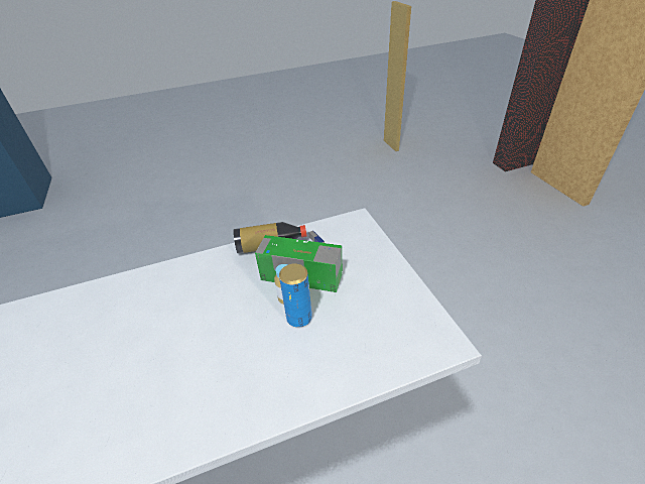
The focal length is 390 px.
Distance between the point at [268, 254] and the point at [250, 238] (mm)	117
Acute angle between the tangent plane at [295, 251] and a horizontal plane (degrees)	0
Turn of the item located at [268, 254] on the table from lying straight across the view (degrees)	15
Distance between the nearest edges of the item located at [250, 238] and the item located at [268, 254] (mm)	29
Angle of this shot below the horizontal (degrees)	41
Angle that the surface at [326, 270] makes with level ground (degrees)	90
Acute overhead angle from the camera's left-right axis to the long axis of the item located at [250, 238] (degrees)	10
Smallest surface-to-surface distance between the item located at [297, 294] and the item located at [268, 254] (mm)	57
